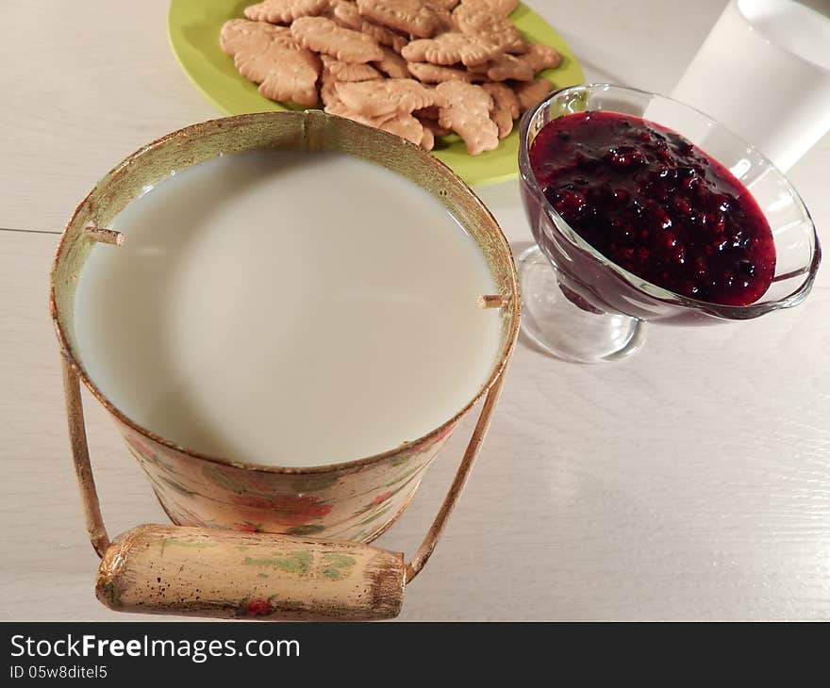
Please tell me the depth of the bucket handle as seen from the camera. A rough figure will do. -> 32 centimetres
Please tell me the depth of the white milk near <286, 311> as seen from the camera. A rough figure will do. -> 36 centimetres
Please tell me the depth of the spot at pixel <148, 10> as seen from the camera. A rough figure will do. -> 57 centimetres
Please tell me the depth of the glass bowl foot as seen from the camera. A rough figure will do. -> 48 centimetres
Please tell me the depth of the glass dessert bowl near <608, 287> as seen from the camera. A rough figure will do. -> 41 centimetres
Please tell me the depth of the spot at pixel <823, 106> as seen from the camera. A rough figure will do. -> 54 centimetres
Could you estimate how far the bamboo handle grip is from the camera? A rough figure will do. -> 32 centimetres
